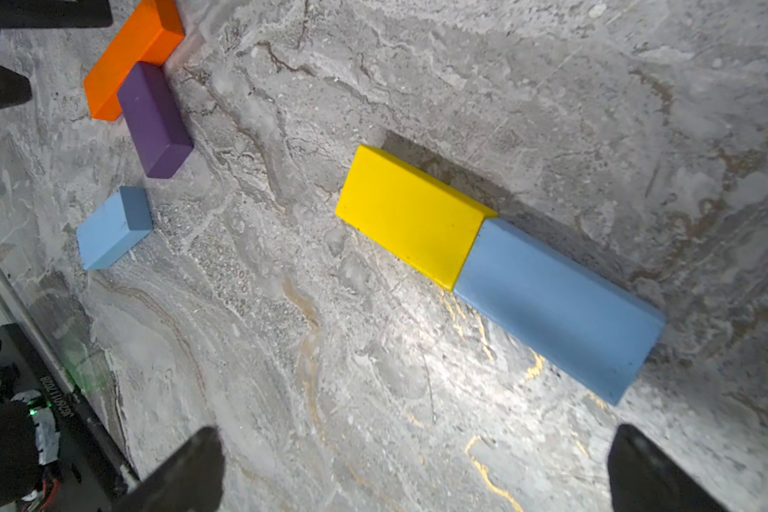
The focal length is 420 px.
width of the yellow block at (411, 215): 1.3 in
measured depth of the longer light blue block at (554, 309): 5.3 in
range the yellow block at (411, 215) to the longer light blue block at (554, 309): 2.3 in
